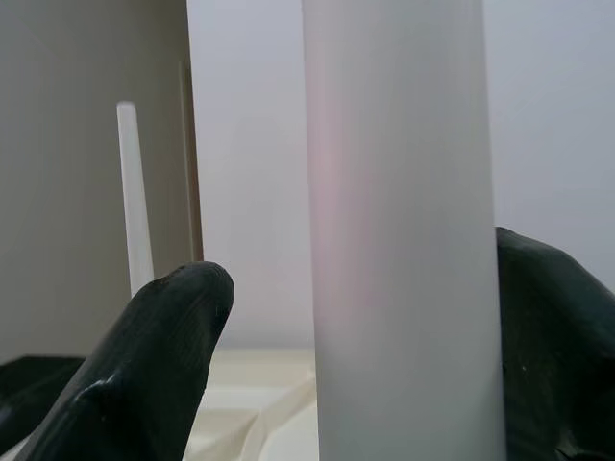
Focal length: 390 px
<question>Depth estimate for the leg at <404, 192>, please.</question>
<answer>2.8 in</answer>
<question>Find the distance between the leg at <404, 192> and point <464, 389>.</question>
<answer>1.5 in</answer>
<question>What's the camera depth reading for point <473, 147>?</question>
<answer>2.8 in</answer>
<question>Depth of point <578, 282> from the viewer?</question>
<answer>2.5 in</answer>
<question>please estimate depth for point <545, 322></question>
<answer>2.5 in</answer>
<question>What's the camera depth reading for point <536, 321>?</question>
<answer>2.6 in</answer>
<question>What is the distance between the camera and point <163, 362>?</question>
<answer>2.5 in</answer>
<question>what depth is point <464, 389> at</question>
<answer>2.8 in</answer>
